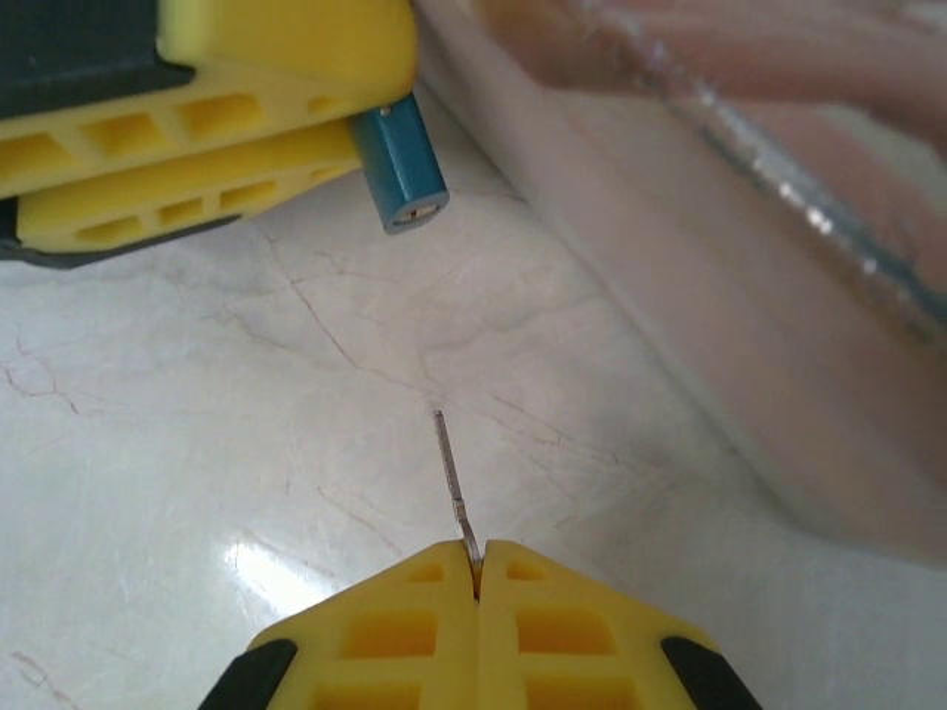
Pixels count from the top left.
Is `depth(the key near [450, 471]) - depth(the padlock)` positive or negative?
positive
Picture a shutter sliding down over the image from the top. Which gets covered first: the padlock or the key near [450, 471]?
the padlock
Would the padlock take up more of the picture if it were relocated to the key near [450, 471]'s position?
no
